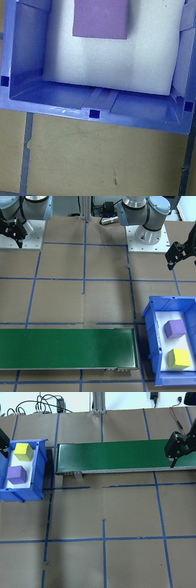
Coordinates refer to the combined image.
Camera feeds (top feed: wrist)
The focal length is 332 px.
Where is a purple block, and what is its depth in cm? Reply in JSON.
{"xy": [101, 10], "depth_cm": 36.8}
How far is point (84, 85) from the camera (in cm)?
44.9
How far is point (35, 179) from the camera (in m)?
0.502
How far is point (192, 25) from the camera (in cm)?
33.4
